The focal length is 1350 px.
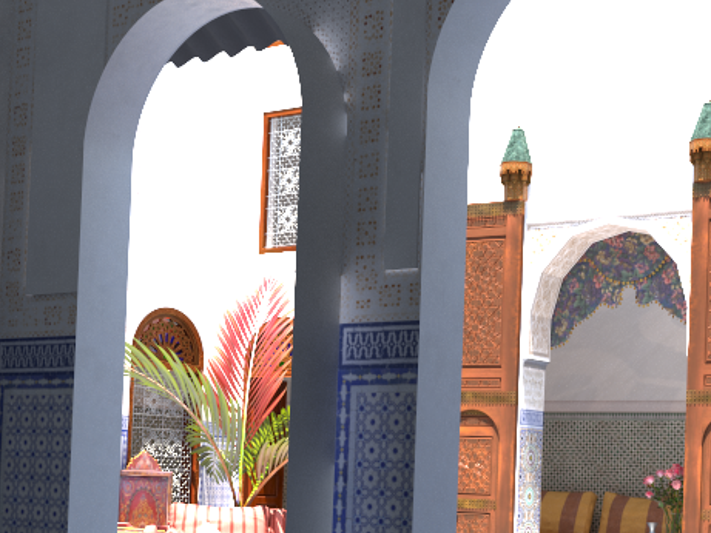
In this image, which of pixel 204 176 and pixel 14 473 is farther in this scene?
pixel 204 176

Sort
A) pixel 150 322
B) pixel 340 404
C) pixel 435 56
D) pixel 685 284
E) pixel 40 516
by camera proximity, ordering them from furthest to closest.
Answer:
pixel 150 322 > pixel 685 284 > pixel 40 516 > pixel 340 404 > pixel 435 56

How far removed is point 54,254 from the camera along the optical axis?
343cm

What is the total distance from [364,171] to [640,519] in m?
7.20

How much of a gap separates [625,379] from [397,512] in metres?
7.60

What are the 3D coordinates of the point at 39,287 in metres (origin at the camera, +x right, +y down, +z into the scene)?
(-0.79, 0.06, 3.46)

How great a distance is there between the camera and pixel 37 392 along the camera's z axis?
342cm

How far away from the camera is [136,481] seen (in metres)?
8.41

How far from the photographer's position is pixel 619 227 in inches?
308

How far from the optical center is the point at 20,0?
365 centimetres

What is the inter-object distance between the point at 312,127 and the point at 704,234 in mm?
4861

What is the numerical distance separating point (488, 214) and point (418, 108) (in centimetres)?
538

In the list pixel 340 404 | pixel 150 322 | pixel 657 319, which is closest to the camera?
pixel 340 404

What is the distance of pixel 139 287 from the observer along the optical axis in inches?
342

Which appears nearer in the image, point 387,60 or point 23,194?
point 387,60

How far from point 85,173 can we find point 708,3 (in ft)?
17.0

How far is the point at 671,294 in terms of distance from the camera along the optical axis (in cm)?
771

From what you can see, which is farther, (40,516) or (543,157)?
(543,157)

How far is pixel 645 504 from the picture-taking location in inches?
375

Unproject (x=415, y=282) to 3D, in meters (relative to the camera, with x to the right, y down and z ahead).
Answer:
(0.12, 0.03, 2.75)

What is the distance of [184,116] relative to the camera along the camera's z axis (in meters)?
9.13

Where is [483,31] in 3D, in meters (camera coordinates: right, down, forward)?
(0.25, -0.45, 2.70)

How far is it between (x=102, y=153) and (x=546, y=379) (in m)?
7.58
